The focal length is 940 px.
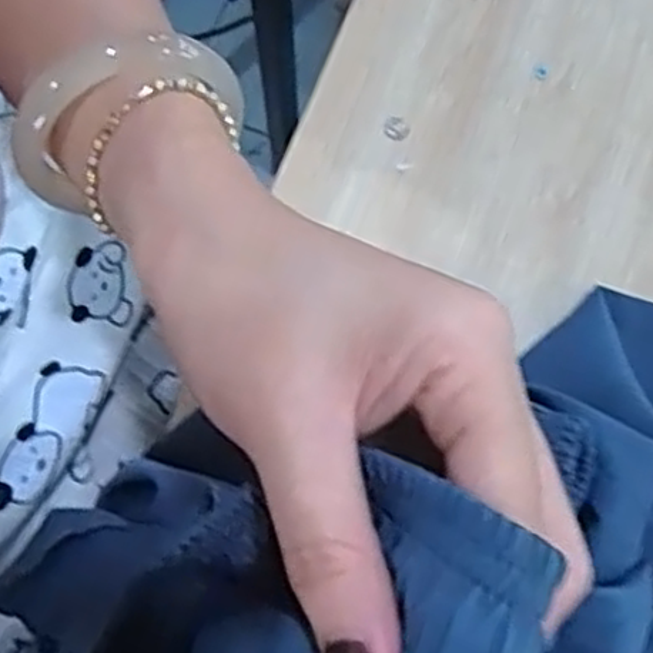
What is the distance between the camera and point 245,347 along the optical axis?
20.2 centimetres

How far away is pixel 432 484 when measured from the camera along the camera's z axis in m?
0.194

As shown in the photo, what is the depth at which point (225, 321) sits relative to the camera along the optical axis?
207 millimetres

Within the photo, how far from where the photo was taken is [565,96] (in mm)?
437

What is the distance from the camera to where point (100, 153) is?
0.255m

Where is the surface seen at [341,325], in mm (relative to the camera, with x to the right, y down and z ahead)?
(3, -1, 201)

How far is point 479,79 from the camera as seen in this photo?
0.440 meters

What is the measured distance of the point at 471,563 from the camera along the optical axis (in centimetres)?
18.6

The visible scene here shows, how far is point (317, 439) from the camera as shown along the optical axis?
19.7 centimetres

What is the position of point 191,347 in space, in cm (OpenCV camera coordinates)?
(-3.0, 0.3, 21.4)

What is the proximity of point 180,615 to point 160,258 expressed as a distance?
0.344 feet

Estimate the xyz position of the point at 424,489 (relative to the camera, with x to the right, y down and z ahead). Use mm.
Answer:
(20, 31, 195)

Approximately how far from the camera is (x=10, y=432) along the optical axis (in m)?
0.392
